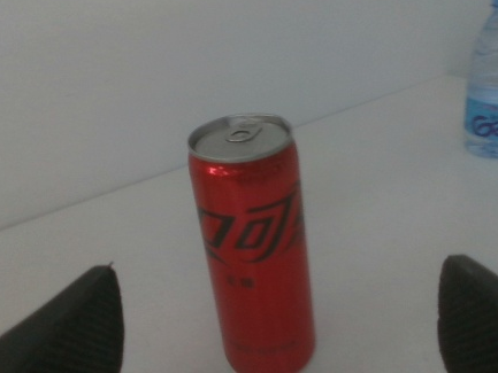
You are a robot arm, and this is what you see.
[request] For alignment with the can, what lateral step should the arm take?
[reply] 0.01 m left
[request] how far in front of the tool tip is the can, along the approach
[reply] 0.12 m
